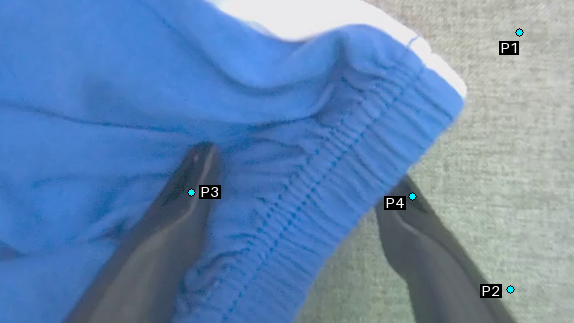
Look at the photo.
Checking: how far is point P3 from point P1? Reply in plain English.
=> The Euclidean distance from point P3 to point P1 measures 8.8 centimeters.
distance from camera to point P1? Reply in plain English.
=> The distance between the lens and point P1 is 9.3 centimeters.
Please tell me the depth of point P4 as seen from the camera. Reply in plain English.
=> From the lens, point P4 is about 8.7 centimeters away.
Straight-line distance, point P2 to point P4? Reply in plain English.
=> The straight-line distance between point P2 and point P4 is 3.6 centimeters.
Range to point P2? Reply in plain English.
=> Point P2 sits 9.7 centimeters from the camera.
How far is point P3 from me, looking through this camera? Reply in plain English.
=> The camera is separated from point P3 by 8.7 centimeters.
